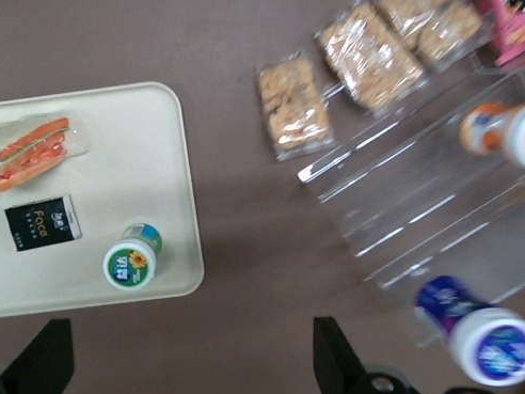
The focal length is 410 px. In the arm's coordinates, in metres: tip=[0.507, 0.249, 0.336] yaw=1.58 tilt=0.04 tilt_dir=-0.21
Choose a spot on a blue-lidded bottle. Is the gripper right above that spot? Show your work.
Blue-lidded bottle: pixel (489, 341)
Where the gripper would land: (218, 174)
Offset right in the picture ~ 0.197 m
Offset up in the picture ~ -0.088 m
Picture right, in the arm's axes = (cos(yaw), sin(yaw)) = (cos(1.58), sin(1.58)) = (-0.009, 1.000)
Picture up, in the arm's axes = (-sin(yaw), cos(yaw)) = (-1.000, -0.009)
Move = offset right * picture right + offset up * picture up = 0.197 * (-0.009, 1.000) + (-0.088) * (-1.000, -0.009) = (0.086, 0.198) m
Goal = tip + move = (0.507, 0.249) + (0.086, 0.198) = (0.593, 0.447) m
Distance to move = sqrt(0.086**2 + 0.198**2) = 0.216 m
Lined up (within 0.02 m)? 0.216 >= 0.02, so no
